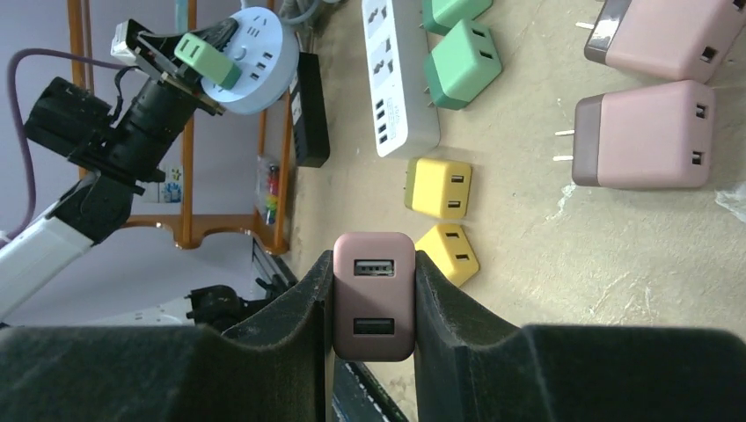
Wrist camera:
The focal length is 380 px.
With focus locked on the black power strip, does the yellow plug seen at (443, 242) sit behind the focus or in front of the focus?

In front of the focus.

Would the lens need a longer focus distance for the black power strip than for the yellow plug?

Yes.

If I want to set a napkin beside the yellow plug on the side facing the black power strip, which side of the yellow plug is that in the image, left or right?

Left.

When a scanner sweeps this picture from top to bottom, does it reach the black power strip earlier than the yellow plug?

Yes.

Would a left-to-right scan of this photo reach the yellow plug before the black power strip?

No.

